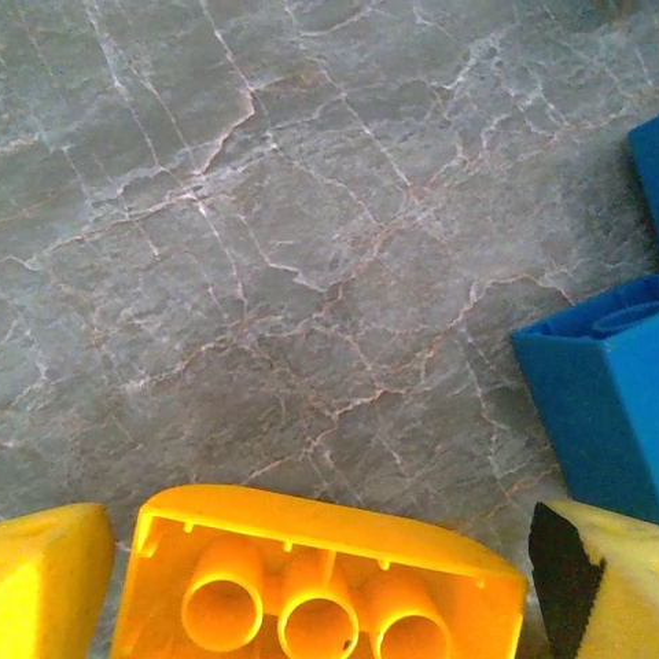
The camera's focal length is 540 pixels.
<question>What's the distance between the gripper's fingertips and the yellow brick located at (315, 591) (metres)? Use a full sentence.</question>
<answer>The yellow brick located at (315, 591) sits 0.012 m from the gripper's fingertips.</answer>
